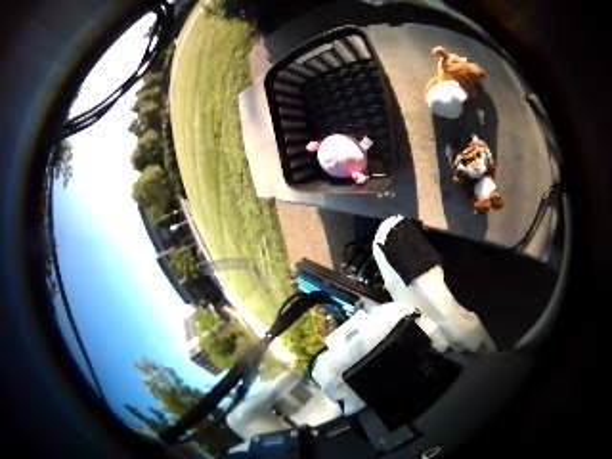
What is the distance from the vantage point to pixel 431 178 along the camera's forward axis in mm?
270

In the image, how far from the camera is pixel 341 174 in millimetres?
337

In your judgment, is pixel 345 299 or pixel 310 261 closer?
pixel 345 299

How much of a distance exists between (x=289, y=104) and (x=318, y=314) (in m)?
2.279

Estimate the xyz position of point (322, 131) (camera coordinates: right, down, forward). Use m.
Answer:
(0.055, -0.292, 0.394)

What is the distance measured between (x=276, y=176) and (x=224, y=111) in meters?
2.034

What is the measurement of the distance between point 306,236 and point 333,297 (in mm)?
1139

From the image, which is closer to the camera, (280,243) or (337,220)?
(337,220)

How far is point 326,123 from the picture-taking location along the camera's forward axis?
37.4cm

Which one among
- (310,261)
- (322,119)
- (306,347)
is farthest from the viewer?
(306,347)

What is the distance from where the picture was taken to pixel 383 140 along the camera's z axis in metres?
0.302

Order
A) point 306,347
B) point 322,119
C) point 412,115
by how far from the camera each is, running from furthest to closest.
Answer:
point 306,347
point 322,119
point 412,115

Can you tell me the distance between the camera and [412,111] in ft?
0.735

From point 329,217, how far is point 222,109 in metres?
2.235

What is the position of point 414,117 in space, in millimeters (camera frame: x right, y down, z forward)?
(254, -251, 228)

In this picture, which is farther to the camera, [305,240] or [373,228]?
[305,240]

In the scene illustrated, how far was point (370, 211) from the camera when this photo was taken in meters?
0.429

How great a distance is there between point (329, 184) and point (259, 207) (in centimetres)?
171.8

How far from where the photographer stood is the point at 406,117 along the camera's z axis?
0.240m

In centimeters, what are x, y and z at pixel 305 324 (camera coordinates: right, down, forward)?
(0.8, 139.8, 181.5)

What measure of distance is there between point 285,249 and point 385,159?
1787 mm

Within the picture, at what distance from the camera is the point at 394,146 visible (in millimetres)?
200

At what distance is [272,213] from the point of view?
1.803 metres
